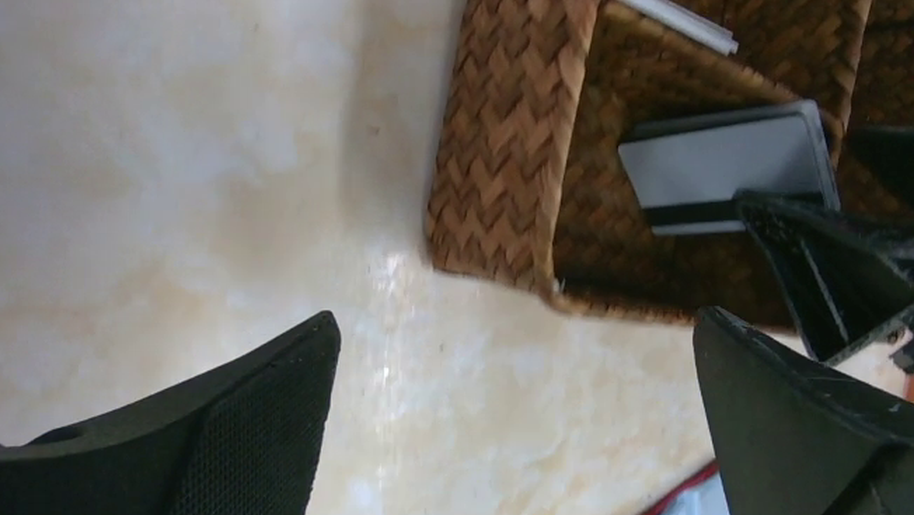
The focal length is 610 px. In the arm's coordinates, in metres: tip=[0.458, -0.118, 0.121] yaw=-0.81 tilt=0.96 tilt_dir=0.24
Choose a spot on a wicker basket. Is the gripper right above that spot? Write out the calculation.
Wicker basket: at (574, 69)
Where the gripper would land: (368, 277)
Error right in the image ≈ 0.036 m
Error up in the image ≈ 0.068 m
Image right, in the arm's axes = (cos(yaw), sin(yaw)) = (cos(-0.81), sin(-0.81)) = (0.689, -0.724)
Image up, in the arm's axes = (-sin(yaw), cos(yaw)) = (0.724, 0.689)
Move = error right · image right + error up · image up = 0.036 · (0.689, -0.724) + 0.068 · (0.724, 0.689) = (0.074, 0.021) m
Goal = tip + move = (0.458, -0.118) + (0.074, 0.021) = (0.532, -0.097) m
Length of the move = √(0.074² + 0.021²) = 0.077 m
Lined up (within 0.02 m)? 0.077 ≥ 0.02, so no
